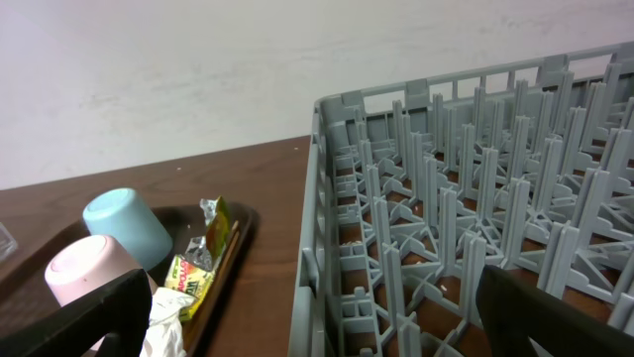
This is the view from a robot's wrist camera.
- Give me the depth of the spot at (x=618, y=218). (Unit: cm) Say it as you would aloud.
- twenty-nine centimetres
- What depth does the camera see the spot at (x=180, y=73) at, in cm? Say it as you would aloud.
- fifty-six centimetres
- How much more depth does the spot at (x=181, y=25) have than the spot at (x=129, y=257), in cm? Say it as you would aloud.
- twenty-three centimetres
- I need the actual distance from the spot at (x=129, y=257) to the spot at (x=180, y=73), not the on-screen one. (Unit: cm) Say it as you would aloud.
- thirty-eight centimetres
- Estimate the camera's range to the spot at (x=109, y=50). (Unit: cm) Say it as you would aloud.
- fifty-five centimetres
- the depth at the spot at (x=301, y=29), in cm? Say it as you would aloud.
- fifty-two centimetres
